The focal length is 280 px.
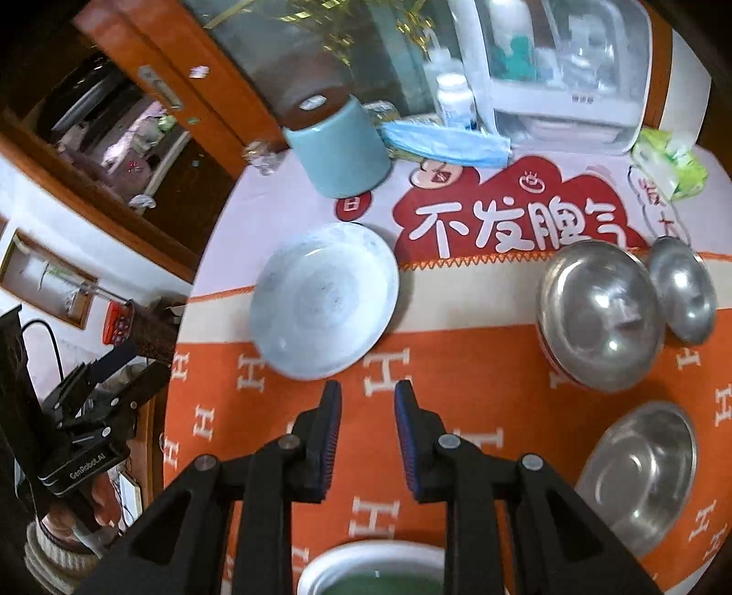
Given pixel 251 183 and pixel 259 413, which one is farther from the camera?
pixel 251 183

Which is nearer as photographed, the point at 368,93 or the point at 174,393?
the point at 174,393

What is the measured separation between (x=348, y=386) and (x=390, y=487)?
10.7 centimetres

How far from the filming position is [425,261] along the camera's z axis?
0.286 m

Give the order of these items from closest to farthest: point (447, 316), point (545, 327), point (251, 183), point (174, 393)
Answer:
point (545, 327), point (447, 316), point (174, 393), point (251, 183)

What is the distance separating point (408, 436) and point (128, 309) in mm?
1359

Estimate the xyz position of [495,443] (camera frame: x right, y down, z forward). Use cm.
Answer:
(10.9, 11.0, 20.4)

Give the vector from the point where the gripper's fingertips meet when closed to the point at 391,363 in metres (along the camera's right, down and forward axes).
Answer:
(0.022, 0.009, 0.132)

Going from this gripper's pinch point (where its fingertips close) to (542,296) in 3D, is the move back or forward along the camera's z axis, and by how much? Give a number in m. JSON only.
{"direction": "forward", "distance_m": 0.044}

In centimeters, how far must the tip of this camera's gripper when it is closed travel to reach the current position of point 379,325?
13.4

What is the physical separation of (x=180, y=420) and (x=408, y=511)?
1.144ft

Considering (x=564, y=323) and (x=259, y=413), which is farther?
(x=259, y=413)

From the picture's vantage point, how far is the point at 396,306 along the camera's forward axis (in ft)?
0.918

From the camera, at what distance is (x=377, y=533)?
20.6 cm

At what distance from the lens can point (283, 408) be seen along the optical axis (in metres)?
0.284

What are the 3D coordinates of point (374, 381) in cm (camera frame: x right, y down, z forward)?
(0.7, 6.2, 26.1)

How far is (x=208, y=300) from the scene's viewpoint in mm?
394

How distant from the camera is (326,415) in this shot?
94 millimetres

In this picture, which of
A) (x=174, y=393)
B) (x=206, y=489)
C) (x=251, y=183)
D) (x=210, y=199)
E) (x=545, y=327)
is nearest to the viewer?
(x=206, y=489)

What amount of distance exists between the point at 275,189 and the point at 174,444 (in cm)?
45.9

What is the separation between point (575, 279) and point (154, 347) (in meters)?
1.432

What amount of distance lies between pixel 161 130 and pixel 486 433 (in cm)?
165.7

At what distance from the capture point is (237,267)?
394 millimetres

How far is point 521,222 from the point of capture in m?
0.263

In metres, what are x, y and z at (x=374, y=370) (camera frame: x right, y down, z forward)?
(0.007, 0.052, 0.264)

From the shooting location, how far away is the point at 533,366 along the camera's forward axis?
0.700ft

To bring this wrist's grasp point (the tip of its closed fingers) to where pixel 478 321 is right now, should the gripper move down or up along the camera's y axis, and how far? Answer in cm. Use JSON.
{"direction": "up", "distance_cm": 3.1}
